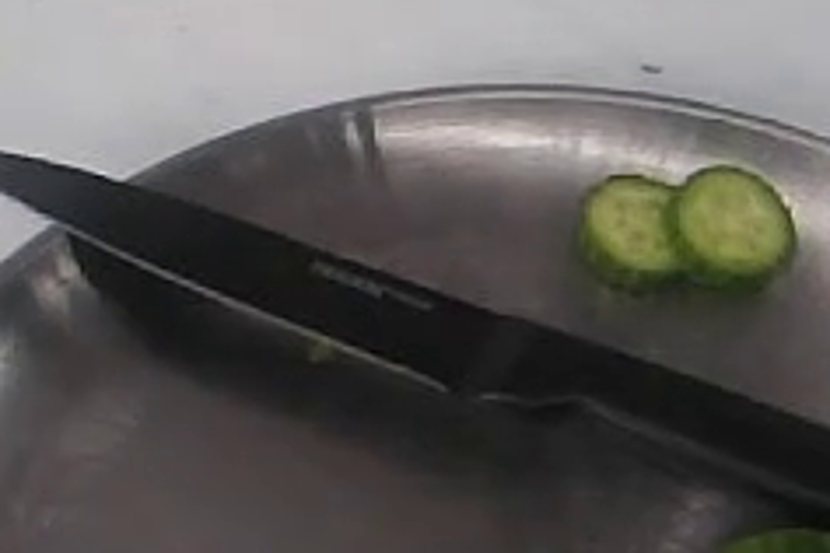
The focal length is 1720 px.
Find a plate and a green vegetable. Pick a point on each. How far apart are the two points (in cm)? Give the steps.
Plate: pixel (78, 537), depth ~ 31.2 cm
Green vegetable: pixel (632, 250), depth ~ 34.9 cm
Difference in the image plane ~ 11.8 cm
Depth difference = 34.9 - 31.2 = 3.7 cm
Distance = sqrt(difference in the image plane**2 + depth difference**2) = sqrt(11.8**2 + 3.7**2) = 12.4 cm
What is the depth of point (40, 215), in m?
0.371
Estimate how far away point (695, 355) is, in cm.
33.9
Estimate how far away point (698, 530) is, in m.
0.312
